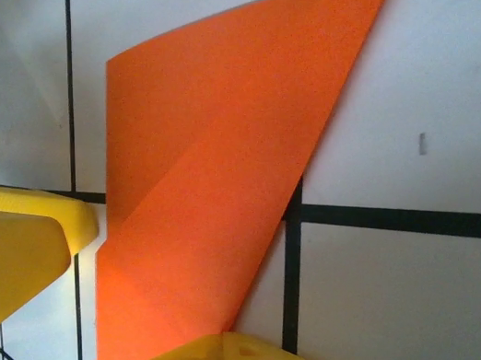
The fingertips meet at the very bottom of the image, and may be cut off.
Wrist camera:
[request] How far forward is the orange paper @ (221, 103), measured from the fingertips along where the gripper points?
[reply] The fingertips would draw even with the orange paper @ (221, 103) after a forward move of 2.1 centimetres.
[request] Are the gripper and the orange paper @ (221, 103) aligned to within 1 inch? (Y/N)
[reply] N
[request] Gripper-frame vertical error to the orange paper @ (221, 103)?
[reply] The TCP, moving up or down in the end effector's frame to center on the orange paper @ (221, 103), needs to go 5.9 centimetres up.
